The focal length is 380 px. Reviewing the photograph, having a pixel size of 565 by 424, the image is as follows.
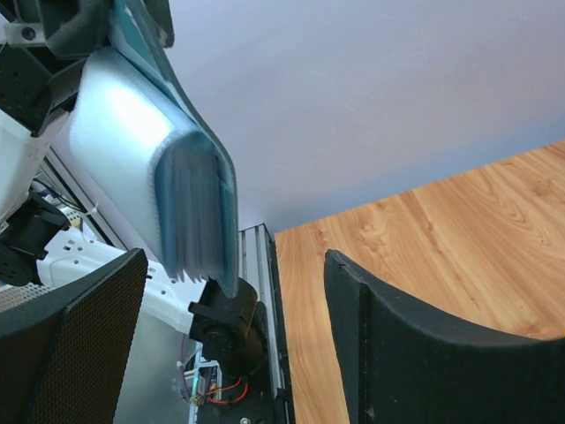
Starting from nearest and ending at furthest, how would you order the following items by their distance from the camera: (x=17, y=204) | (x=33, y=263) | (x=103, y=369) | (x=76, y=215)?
(x=103, y=369), (x=17, y=204), (x=33, y=263), (x=76, y=215)

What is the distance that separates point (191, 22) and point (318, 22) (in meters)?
0.194

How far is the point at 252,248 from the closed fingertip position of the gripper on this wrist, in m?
0.591

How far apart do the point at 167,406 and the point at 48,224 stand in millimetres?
294

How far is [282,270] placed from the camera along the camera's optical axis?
0.660 metres

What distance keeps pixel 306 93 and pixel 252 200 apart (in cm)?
22.8

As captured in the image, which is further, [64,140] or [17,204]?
[64,140]

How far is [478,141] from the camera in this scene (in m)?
0.717

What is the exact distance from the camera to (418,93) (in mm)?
659

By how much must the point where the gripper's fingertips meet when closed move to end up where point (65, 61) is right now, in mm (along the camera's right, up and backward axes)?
(-141, 130, -117)

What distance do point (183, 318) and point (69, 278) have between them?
142mm

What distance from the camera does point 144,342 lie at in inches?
24.70

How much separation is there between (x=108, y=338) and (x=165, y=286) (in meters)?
0.346

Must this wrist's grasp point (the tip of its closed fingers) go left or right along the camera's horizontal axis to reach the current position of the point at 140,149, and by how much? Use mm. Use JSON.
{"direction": "left", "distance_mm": 25}

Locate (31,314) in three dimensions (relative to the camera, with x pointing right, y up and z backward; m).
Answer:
(-0.055, -0.022, -0.078)

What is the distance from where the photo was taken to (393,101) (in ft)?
2.173

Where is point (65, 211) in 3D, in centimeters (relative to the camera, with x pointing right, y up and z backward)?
(-41.9, 0.1, -69.9)

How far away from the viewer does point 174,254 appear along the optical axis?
0.130 metres

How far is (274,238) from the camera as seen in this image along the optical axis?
79.5 centimetres

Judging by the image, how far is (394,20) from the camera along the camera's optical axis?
1.948ft

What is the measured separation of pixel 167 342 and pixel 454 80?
0.643 meters

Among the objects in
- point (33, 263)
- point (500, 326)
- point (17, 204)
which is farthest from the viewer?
point (500, 326)

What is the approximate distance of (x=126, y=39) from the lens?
13.3 cm

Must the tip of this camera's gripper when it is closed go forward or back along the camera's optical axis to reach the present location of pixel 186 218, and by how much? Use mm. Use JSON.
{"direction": "back", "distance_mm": 23}

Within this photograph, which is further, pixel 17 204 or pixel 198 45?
pixel 198 45

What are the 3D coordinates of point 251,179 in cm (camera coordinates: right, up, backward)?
(-6.1, 6.1, -72.3)
